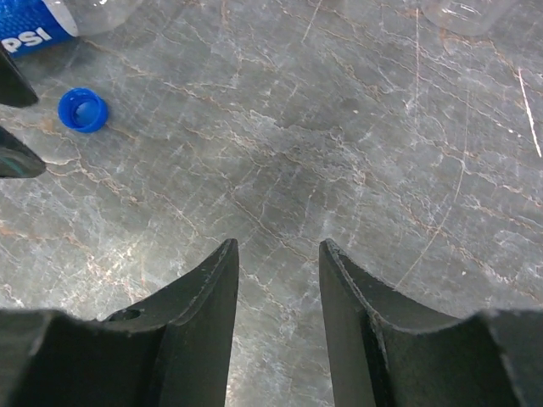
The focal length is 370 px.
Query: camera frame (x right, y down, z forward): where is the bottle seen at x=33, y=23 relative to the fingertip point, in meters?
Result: (-0.158, -0.133, 0.083)
